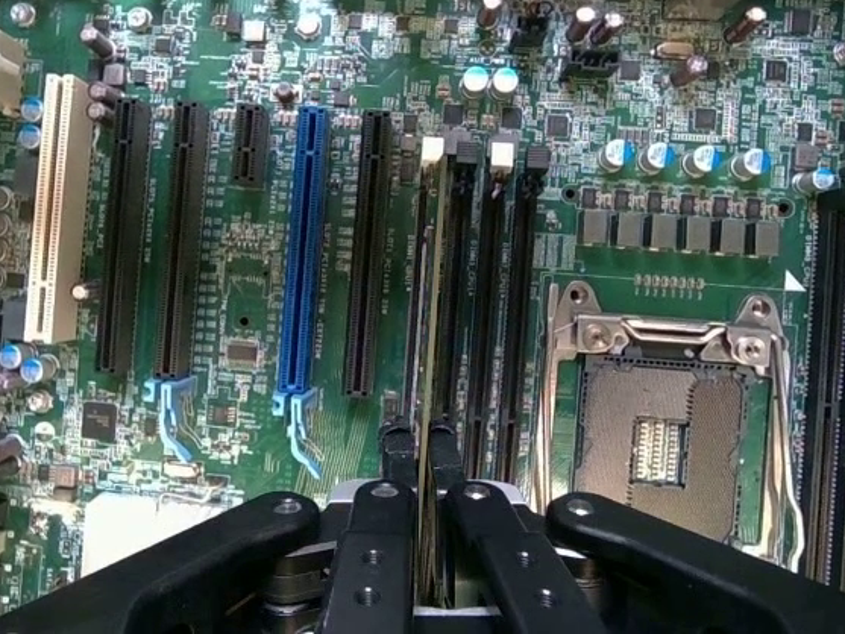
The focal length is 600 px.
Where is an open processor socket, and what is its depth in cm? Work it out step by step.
Position in the image: (659, 437)
Endpoints: (538, 415), (789, 432)
Size in the image = √((789 - 538)² + (432 - 415)²) = 252 px
Real size ≈ 7.5 cm
Distance from the camera = focal length · real size / size in the image = 600 · 7.5 / 252 = 17.9 cm
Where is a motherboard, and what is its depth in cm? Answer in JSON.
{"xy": [251, 301], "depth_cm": 19.8}
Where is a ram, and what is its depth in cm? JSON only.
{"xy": [430, 287], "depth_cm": 19.1}
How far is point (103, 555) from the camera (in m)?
0.190
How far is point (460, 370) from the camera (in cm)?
19.0
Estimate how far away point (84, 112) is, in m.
0.193
